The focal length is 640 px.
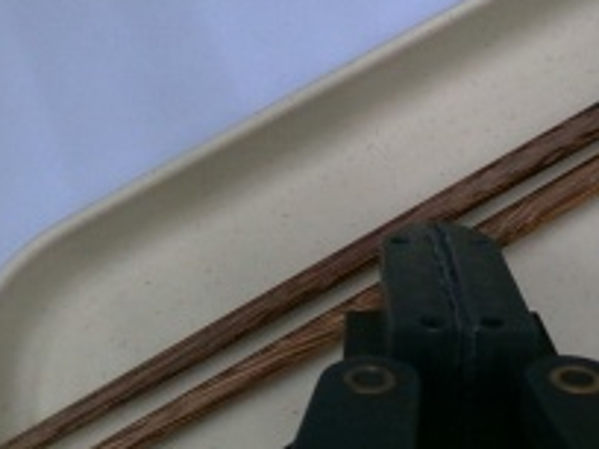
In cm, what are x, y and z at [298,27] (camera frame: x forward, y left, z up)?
(14.0, 0.0, 4.3)

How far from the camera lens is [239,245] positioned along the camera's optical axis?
127 millimetres

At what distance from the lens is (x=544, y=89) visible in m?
0.117

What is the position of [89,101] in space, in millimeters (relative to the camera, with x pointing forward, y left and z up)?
(150, 46, 28)

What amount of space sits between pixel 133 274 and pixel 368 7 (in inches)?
2.92

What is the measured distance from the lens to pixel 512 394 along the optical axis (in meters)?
0.073

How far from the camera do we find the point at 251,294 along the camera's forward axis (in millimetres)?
123

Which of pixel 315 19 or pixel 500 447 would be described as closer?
pixel 500 447

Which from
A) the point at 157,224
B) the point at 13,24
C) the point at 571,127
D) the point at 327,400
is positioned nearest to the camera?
the point at 327,400

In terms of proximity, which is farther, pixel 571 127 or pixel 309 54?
pixel 309 54

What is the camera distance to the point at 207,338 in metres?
0.121

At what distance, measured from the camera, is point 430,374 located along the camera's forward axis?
7.4cm

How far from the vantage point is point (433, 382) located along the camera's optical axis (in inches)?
2.91

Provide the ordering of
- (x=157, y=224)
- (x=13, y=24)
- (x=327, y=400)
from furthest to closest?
(x=13, y=24), (x=157, y=224), (x=327, y=400)

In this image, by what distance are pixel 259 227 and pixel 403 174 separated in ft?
0.098

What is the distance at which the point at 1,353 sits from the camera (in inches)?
5.07

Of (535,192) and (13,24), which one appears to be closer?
(535,192)

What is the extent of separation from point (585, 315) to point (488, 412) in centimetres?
4.1

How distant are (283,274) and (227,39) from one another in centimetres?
5.7

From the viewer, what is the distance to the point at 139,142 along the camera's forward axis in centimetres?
14.3

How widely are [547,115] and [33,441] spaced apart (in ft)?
0.373

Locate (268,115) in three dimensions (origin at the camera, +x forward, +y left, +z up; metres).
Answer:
(0.122, 0.005, 0.020)
